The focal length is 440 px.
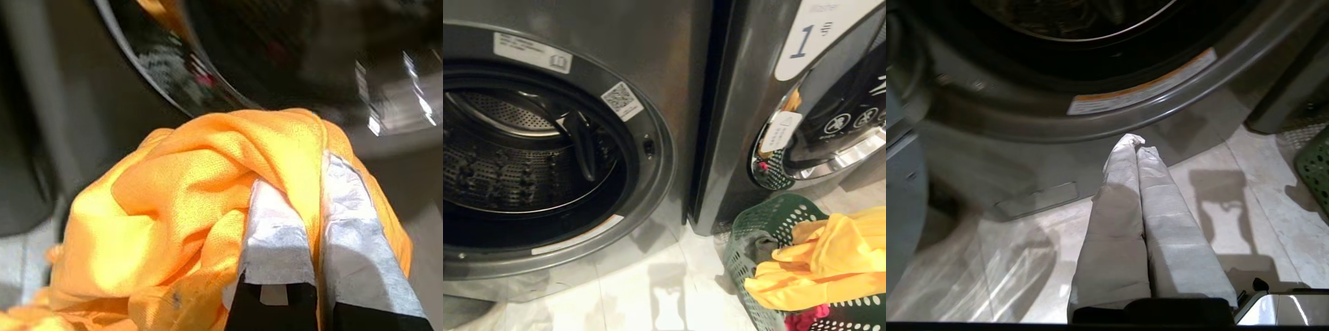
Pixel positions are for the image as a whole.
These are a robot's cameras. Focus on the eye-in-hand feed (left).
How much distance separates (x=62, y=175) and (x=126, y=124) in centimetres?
14.7

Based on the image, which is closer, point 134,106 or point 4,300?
point 134,106

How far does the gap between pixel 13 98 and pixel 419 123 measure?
46.9 centimetres

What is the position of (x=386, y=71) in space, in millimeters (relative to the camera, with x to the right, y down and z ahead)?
(185, -105, 475)

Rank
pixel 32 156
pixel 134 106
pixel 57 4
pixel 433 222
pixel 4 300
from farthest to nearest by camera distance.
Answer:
pixel 433 222
pixel 4 300
pixel 32 156
pixel 134 106
pixel 57 4

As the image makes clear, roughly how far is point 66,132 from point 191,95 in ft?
0.53

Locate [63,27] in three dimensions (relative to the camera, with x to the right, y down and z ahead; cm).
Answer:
(-13.2, -11.8, 39.8)

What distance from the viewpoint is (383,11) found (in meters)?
0.39

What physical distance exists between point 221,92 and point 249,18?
8.3 cm

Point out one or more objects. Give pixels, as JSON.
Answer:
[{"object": "orange-yellow garment", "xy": [160, 223]}]

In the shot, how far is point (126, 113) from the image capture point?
494 millimetres

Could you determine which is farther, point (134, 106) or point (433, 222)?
point (433, 222)

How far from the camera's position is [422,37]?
1.422ft

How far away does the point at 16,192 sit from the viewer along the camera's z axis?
662mm

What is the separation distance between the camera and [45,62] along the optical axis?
43.2cm

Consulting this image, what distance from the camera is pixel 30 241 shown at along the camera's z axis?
74.9 cm

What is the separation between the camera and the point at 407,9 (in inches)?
15.50

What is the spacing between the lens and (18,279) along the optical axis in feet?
2.33
